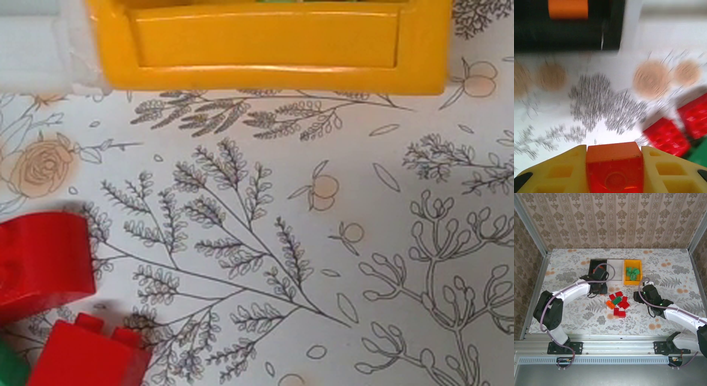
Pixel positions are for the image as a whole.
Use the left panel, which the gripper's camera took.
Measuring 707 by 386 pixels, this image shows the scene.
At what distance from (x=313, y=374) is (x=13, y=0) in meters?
0.228

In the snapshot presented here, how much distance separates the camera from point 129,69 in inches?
8.12

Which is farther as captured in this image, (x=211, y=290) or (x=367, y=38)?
(x=211, y=290)

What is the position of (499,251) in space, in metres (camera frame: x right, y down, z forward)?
(0.078, 0.019, 0.182)

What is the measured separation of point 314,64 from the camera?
0.187 m

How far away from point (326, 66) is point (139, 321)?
109mm

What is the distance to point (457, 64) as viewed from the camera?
21.0 cm

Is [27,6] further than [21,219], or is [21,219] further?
[27,6]

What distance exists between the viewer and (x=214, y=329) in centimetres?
20.0

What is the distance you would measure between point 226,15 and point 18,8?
0.146 metres

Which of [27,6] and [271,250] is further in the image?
[27,6]

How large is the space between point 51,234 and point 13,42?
7.2cm

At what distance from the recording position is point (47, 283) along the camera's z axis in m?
0.207

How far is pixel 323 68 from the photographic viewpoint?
187 millimetres

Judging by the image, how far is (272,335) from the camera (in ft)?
0.633

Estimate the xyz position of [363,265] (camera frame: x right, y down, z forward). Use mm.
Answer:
(36, 24, 193)

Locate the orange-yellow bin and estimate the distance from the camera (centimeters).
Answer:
[274,48], 18.9 centimeters

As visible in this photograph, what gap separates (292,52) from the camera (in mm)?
187
